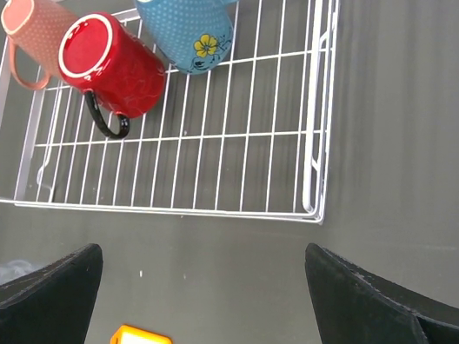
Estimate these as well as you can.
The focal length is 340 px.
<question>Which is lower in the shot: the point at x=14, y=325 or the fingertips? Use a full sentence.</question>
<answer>In the shot, the point at x=14, y=325 appears lower than the fingertips.</answer>
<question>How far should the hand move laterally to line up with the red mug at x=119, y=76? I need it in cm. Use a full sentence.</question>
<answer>I need to move sideways to line up with the red mug at x=119, y=76, and the move is 9.0 centimetres left.</answer>
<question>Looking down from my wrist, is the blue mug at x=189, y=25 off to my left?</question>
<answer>Yes</answer>
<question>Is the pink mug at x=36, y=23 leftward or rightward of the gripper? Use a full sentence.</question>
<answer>The side of the gripper that the pink mug at x=36, y=23 is on is the left.</answer>
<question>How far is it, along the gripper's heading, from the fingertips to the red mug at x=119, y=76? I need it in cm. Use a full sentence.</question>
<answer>The fingertips would draw level with the red mug at x=119, y=76 after a forward move of 24.5 centimetres.</answer>
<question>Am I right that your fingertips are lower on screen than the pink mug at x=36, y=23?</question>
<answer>Yes.</answer>
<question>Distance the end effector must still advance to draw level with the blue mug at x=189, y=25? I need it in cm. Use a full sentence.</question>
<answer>Ignoring sideways offset, the blue mug at x=189, y=25 is ahead of the fingertips along the gripper's axis by 25.6 centimetres.</answer>
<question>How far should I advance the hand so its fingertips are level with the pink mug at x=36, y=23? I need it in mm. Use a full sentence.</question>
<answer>The forward distance from the fingertips along the gripper's axis to the pink mug at x=36, y=23 is 304 millimetres.</answer>
